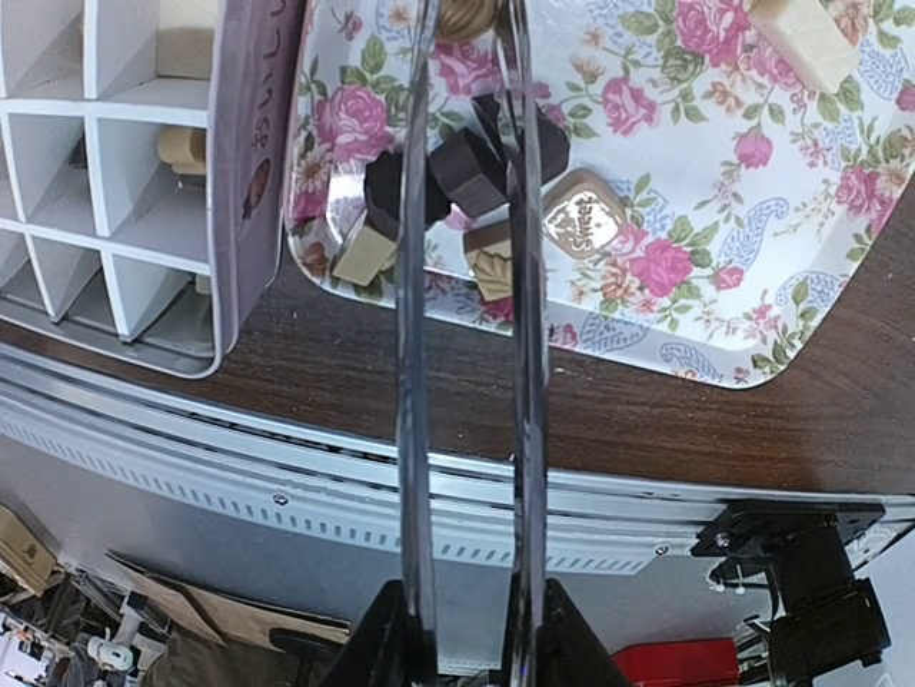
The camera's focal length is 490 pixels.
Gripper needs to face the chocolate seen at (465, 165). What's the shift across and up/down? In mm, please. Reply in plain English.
Adjust 2 mm to the left and 79 mm up.
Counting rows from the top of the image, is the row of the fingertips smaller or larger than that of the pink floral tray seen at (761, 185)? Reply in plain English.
The row number is larger for the fingertips.
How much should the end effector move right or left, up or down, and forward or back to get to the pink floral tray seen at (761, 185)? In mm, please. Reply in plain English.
It's 106 mm to the right, 79 mm up and 96 mm forward.
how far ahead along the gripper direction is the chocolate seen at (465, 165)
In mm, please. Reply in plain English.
It's 78 mm.
